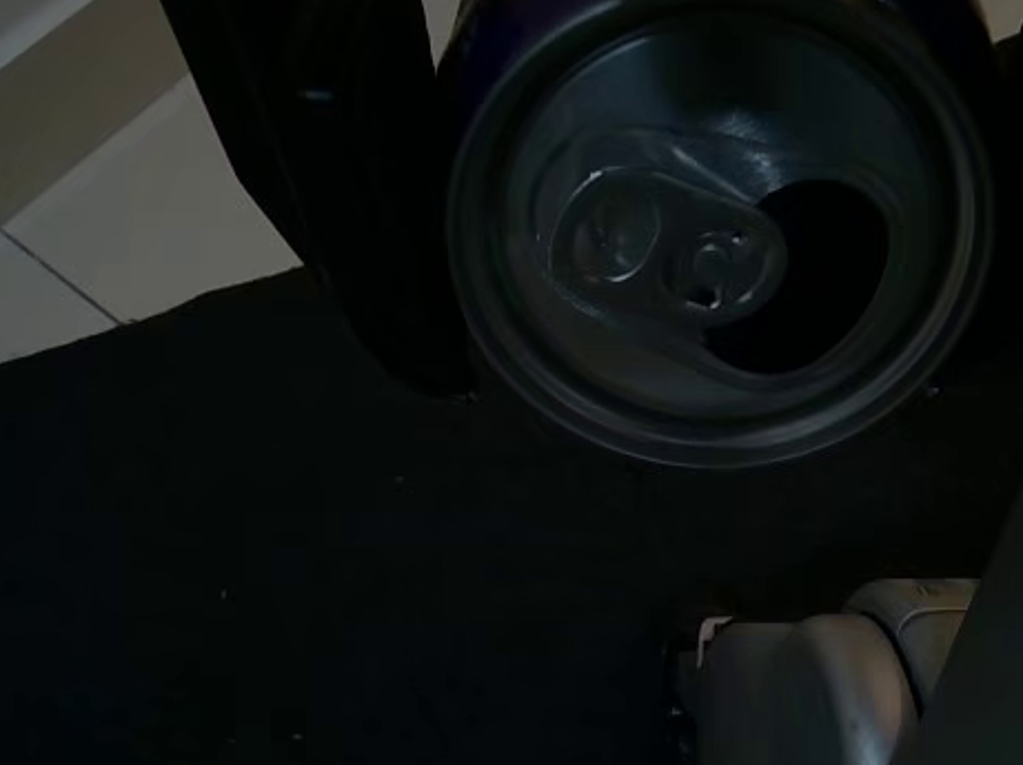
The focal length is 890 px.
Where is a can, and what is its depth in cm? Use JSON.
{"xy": [722, 205], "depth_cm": 7.6}
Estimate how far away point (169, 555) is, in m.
0.571
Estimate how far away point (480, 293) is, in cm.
8.2
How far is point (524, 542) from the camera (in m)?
0.566
